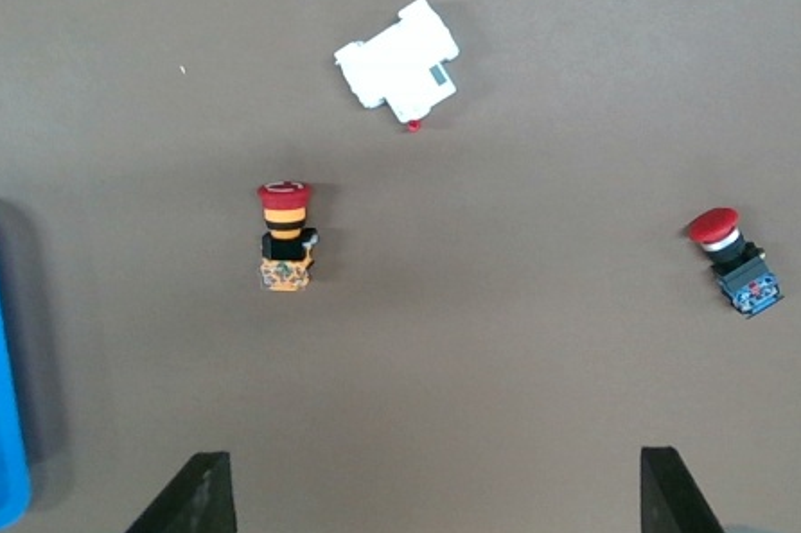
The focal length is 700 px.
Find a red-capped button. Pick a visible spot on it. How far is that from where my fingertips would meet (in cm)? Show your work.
Where the fingertips would meet: pixel (435, 462), depth ≈ 16.4 cm
Red-capped button: pixel (712, 225), depth ≈ 50.8 cm
Ahead = object depth - fingertip depth = 50.8 - 16.4 = 34.4 cm
Right of the fingertips ≈ 17.9 cm
Down from the fingertips ≈ -4.8 cm
Distance = sqrt(ahead^2 + right^2 + down^2) = sqrt(34.4^2 + 17.9^2 + (-4.8)^2) = 39.1 cm
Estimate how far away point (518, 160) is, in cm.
52.2
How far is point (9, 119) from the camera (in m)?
0.52
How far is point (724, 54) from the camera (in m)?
0.51
